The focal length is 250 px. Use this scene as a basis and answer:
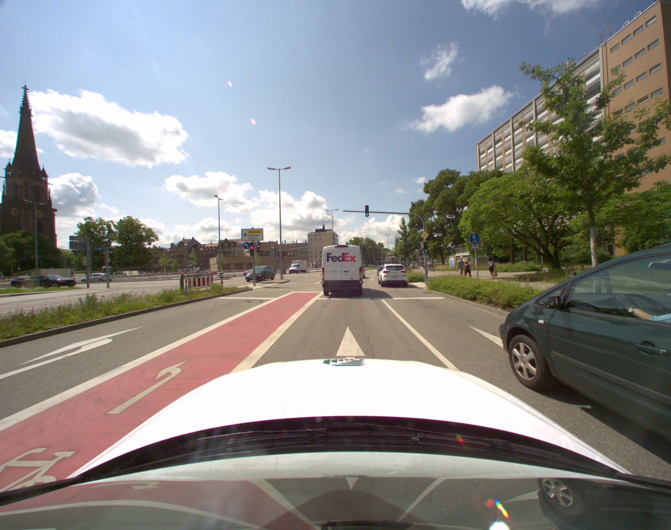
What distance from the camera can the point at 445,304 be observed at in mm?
9196

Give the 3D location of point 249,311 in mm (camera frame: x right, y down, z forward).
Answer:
(-3058, 1598, 8436)

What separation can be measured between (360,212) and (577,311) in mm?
17085

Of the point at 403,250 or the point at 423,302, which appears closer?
the point at 423,302

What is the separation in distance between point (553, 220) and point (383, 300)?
15.0 metres

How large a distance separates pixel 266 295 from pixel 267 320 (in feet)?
21.4

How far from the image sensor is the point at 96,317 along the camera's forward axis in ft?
22.7

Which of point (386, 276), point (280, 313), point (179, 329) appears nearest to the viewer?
point (179, 329)

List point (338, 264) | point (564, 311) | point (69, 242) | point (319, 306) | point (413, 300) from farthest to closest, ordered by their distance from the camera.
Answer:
point (69, 242), point (338, 264), point (413, 300), point (319, 306), point (564, 311)

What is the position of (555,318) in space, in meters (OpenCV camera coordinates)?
(2.27, 0.57, 2.66)

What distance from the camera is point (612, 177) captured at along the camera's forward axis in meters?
5.40

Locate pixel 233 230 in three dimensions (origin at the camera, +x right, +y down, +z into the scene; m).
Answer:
(-8.27, -2.52, 19.48)

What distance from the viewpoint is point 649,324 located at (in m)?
1.82

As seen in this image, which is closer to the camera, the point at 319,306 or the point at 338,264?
the point at 319,306

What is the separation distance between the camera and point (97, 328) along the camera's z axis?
6162 millimetres

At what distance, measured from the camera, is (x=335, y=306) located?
930 centimetres

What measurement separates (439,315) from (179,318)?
766cm

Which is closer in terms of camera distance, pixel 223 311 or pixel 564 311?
pixel 564 311

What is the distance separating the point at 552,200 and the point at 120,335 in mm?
10742

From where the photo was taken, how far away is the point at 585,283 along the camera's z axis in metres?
2.37

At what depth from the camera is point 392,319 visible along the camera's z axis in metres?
7.04

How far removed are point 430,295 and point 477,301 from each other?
2.86 metres

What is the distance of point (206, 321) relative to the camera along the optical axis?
277 inches
